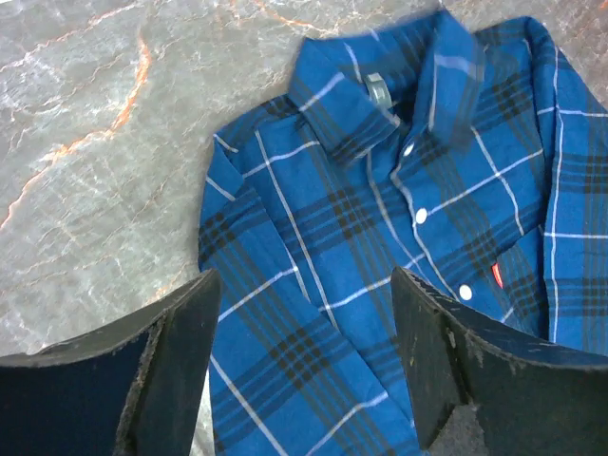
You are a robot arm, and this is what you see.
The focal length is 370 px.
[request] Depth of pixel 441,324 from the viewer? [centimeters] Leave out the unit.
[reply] 9
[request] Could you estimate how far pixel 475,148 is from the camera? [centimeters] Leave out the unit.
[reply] 36
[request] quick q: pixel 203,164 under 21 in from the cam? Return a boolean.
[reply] true
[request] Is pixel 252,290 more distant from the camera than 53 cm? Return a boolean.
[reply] false
